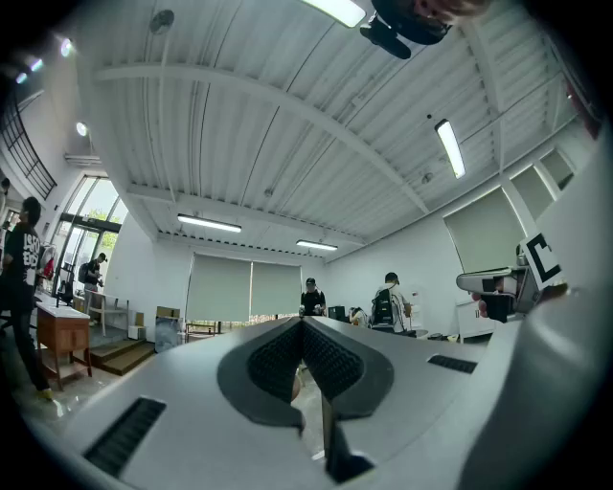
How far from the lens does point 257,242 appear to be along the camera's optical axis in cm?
376.1

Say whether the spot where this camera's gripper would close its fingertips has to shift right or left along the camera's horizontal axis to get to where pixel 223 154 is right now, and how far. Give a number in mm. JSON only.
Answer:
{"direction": "left", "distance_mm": 952}

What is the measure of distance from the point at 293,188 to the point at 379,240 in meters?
2.767

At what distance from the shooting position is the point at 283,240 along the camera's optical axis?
12.211 ft

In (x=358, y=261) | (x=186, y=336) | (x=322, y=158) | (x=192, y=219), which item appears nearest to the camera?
(x=322, y=158)

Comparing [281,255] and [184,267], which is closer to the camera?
[184,267]

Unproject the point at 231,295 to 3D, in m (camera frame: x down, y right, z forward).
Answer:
(1.321, -1.917, 3.544)

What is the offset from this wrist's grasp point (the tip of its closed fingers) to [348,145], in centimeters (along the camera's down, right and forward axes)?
(-123.5, 52.5, 134.8)

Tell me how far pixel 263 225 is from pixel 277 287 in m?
2.140

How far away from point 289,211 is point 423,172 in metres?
2.194

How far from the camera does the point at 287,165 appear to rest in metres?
1.688

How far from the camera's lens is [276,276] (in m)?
4.393

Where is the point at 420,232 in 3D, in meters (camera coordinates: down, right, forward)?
(-0.316, 2.636, 2.694)

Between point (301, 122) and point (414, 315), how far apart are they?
361.9cm

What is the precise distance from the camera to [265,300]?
13.013ft

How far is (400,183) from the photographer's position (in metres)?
1.776

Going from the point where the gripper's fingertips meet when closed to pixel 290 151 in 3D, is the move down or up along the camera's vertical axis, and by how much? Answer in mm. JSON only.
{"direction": "up", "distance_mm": 1165}

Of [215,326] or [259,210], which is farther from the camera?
[215,326]

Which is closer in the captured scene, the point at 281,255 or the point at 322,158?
the point at 322,158

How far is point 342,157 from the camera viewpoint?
1.610 metres

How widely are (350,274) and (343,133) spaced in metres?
3.829

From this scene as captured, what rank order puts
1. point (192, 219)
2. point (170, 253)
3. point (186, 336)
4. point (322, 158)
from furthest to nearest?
1. point (170, 253)
2. point (186, 336)
3. point (192, 219)
4. point (322, 158)

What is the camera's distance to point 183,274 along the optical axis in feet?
9.745

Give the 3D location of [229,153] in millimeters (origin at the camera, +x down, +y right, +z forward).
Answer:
(-1101, -869, 1434)

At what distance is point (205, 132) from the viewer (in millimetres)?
1132

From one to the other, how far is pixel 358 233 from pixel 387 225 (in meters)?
0.755

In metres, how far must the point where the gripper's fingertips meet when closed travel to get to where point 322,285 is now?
5.010
